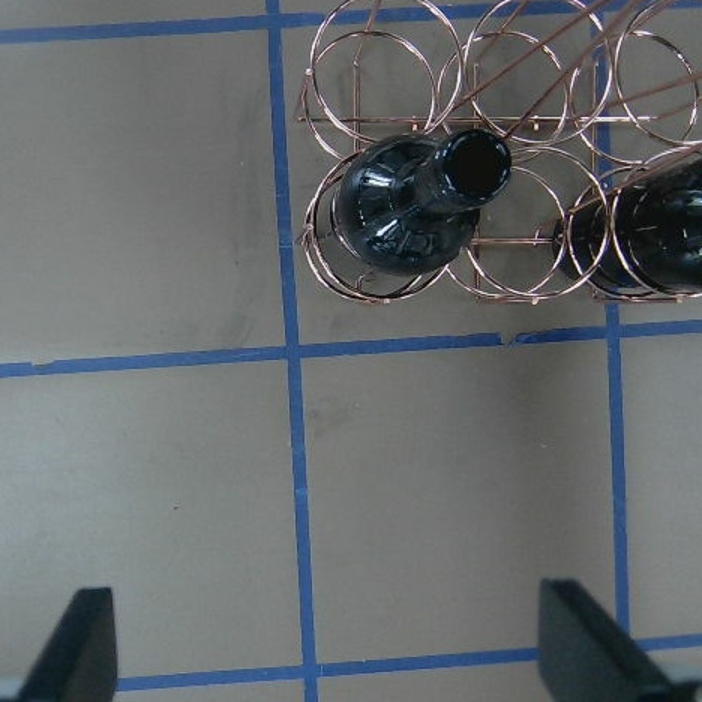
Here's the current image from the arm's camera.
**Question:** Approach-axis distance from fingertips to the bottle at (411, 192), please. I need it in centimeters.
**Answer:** 16.8

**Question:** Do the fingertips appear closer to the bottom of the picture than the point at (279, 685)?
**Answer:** no

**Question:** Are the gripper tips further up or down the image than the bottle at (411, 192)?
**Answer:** down

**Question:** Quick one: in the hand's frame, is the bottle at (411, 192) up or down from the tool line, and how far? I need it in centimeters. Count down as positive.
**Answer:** -10.7

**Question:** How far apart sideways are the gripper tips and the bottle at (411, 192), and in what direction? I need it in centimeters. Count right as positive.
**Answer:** 5.2

